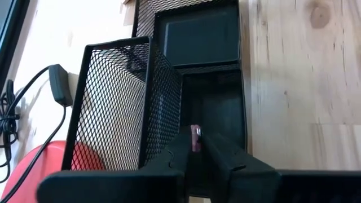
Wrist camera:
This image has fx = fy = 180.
The z-distance from the camera to the spot at pixel <348, 124> is 14.9 centimeters.
Between the spot at pixel <43, 41> and the spot at pixel <229, 18>, the distance is 31.3 centimeters.
The estimated depth of the spot at pixel <229, 18> from the camera is 20.6 centimeters.
The front-to-back separation from the spot at pixel <41, 138> back to the spot at pixel <43, 41> is 5.5 centimeters.
In the comparison between the spot at pixel <319, 54> and the spot at pixel <130, 10>, the closer to the camera is the spot at pixel <319, 54>.
The segment joining the spot at pixel <319, 54> and the spot at pixel <204, 190> has a length of 16.4 centimeters.
